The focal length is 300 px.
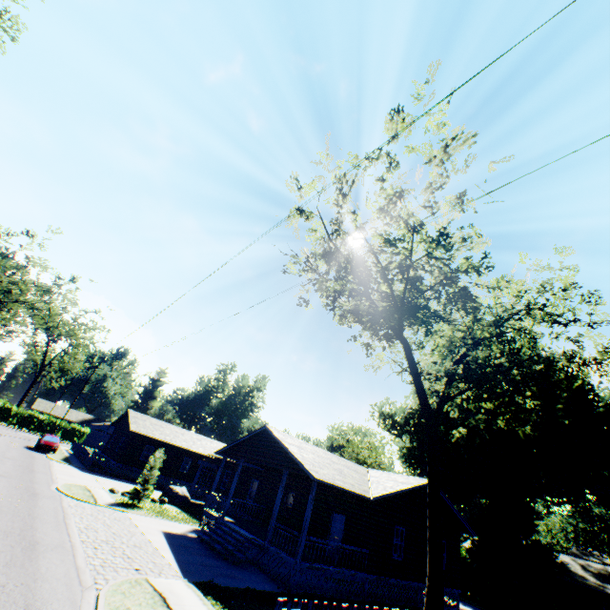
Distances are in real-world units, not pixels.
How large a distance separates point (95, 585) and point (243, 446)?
1316 cm

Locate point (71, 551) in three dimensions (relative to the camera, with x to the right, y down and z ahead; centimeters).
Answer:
(-788, 830, 1027)

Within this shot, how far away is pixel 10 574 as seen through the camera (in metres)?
7.84

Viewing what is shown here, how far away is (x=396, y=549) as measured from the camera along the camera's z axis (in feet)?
81.2

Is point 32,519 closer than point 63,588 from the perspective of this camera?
No

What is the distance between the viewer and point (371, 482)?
65.5 feet

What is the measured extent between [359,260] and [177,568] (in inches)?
570

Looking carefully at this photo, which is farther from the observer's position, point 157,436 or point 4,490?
point 157,436

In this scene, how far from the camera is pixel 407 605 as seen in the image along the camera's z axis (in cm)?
1739

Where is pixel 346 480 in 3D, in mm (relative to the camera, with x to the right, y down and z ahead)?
(2345, 9946, 17250)

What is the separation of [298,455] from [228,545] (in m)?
5.50

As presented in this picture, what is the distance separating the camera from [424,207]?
10.5 metres

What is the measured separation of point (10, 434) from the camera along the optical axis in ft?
131

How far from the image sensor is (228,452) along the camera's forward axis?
22.6 meters

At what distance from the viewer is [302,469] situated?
1636 cm

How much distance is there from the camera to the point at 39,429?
53.7 m

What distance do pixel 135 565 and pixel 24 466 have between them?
1809 cm

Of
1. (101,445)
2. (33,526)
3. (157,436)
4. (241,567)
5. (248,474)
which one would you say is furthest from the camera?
(101,445)

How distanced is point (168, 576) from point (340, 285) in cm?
1422

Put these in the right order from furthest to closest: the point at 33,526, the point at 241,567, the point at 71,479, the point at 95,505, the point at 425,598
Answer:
the point at 71,479 → the point at 95,505 → the point at 241,567 → the point at 33,526 → the point at 425,598

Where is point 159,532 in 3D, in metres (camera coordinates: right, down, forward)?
(-7.71, 12.05, 16.17)

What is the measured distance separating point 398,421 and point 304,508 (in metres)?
19.3
